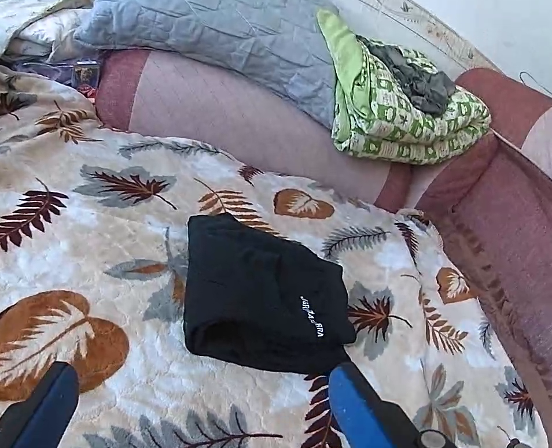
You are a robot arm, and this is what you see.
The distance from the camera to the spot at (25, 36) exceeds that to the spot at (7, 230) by 241 mm.
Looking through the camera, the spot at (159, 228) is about 438 mm away.
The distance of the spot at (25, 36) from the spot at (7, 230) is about 543 mm.
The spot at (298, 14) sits 751 mm from the camera.
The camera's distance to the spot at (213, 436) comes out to 243 mm.
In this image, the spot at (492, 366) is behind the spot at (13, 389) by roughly 330 mm.
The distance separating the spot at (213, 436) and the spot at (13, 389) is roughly 165 mm.
